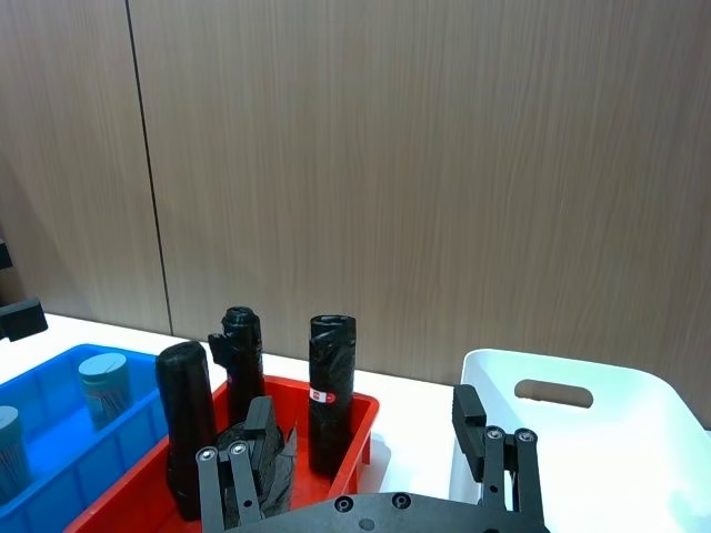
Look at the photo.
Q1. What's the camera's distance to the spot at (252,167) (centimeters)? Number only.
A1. 60.8

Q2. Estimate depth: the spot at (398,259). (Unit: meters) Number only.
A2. 0.584

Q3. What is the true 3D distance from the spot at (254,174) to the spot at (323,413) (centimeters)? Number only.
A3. 34.6

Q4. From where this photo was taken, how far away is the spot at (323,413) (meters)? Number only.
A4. 0.428

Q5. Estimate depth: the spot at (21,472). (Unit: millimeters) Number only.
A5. 408

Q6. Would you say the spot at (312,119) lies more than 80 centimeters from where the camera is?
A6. Nope

